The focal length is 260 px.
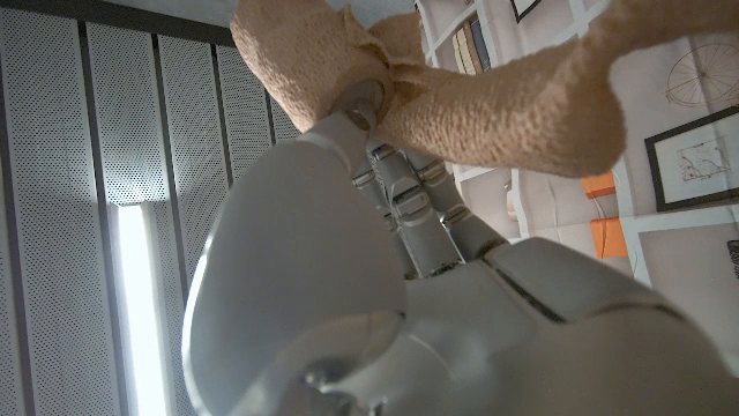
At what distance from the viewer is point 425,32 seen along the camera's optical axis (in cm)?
74.1

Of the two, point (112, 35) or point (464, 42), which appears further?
point (112, 35)

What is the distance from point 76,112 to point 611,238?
4.736 feet

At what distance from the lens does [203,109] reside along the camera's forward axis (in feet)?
3.424

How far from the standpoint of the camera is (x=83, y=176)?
0.830m

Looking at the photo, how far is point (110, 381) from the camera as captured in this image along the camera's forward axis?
814 mm

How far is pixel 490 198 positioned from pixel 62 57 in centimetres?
136.2

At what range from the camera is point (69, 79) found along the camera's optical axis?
2.745 feet

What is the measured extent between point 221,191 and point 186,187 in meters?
0.116

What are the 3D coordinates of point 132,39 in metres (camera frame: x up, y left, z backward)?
(0.585, 0.847, -0.940)

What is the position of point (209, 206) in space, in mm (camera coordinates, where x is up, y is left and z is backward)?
(29, 610, -1018)

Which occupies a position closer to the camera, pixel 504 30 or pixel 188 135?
pixel 504 30

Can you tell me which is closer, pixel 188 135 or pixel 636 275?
pixel 636 275

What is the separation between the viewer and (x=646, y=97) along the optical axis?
0.374 metres

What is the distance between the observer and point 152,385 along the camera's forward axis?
839 millimetres

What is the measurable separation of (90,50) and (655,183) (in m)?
1.519

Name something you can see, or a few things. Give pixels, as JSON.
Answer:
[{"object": "roll", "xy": [314, 62]}]

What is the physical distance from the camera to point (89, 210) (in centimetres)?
82.9
